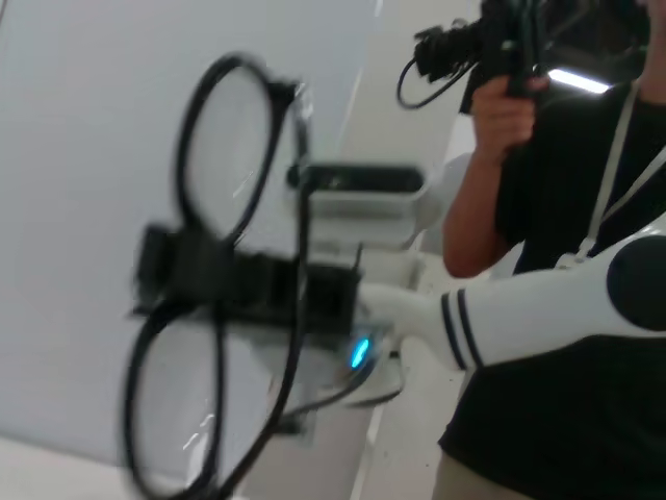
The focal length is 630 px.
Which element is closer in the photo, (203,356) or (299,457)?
(203,356)

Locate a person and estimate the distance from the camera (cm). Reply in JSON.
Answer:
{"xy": [541, 261], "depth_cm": 79.7}

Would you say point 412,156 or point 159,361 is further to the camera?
point 412,156

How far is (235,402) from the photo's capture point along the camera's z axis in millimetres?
675

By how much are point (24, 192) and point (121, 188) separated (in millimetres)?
100

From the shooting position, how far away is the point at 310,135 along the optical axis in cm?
67.8

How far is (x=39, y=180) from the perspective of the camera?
2.219 ft

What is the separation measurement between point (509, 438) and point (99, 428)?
1.604 ft

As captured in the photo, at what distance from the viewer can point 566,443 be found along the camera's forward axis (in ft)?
2.482

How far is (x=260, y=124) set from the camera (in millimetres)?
679

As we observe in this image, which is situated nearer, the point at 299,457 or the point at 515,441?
the point at 515,441

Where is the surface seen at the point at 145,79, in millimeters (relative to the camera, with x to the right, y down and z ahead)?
(-193, -184, 680)

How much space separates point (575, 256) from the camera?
761mm

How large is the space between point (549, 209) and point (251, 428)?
440 millimetres

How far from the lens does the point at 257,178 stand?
2.231 ft

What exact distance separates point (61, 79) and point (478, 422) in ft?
2.134

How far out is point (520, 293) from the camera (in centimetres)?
50.7

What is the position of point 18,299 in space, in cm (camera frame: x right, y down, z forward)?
(-32.5, 4.9, 67.5)
